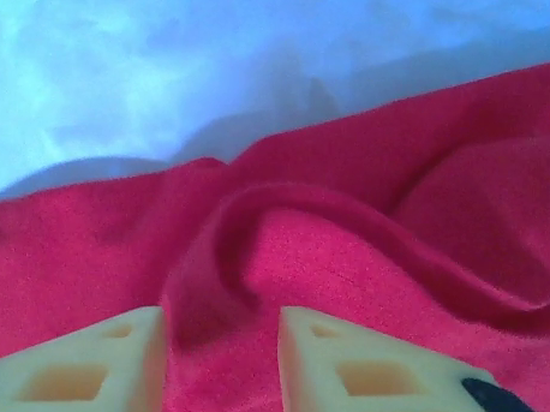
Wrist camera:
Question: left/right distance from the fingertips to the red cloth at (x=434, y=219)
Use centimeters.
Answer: right: 6.1 cm

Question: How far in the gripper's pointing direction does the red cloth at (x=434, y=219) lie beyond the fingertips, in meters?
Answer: roughly 0.045 m

